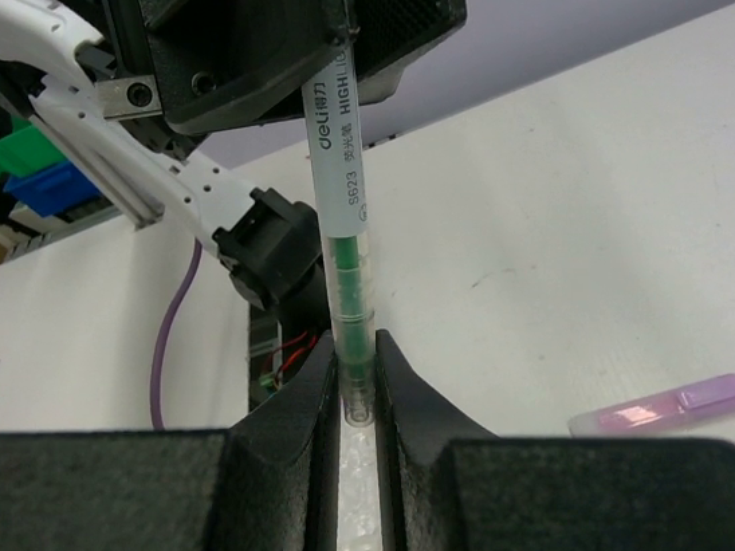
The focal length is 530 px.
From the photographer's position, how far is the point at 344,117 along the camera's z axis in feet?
0.318

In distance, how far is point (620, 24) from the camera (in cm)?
64.6

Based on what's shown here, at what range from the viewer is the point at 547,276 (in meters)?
0.474

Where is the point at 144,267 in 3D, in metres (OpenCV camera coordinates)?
(-0.297, -0.011, 0.696)

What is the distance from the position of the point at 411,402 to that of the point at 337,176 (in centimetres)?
4.5

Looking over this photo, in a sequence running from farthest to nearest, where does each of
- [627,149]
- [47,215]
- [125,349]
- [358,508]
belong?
1. [47,215]
2. [125,349]
3. [627,149]
4. [358,508]

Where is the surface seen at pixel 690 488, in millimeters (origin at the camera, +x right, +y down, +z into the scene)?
(20, 13, 32)

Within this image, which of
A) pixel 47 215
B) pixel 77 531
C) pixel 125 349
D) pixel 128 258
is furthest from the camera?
pixel 47 215

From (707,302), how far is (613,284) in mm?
69

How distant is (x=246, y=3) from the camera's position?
88 mm

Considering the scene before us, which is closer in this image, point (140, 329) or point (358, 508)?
point (358, 508)

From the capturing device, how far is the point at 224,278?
24.70 inches

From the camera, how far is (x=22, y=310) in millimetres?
745

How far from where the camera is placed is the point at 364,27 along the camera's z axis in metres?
0.080

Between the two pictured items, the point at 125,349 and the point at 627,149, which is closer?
the point at 627,149

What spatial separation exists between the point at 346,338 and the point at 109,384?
0.560 m

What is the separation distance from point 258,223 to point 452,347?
7.85 inches

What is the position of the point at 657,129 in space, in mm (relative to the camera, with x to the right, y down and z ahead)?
(293, -148, 528)

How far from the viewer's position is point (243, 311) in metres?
0.584

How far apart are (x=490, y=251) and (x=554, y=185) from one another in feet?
0.326

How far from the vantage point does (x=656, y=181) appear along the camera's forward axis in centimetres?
49.2

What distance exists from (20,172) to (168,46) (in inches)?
39.39
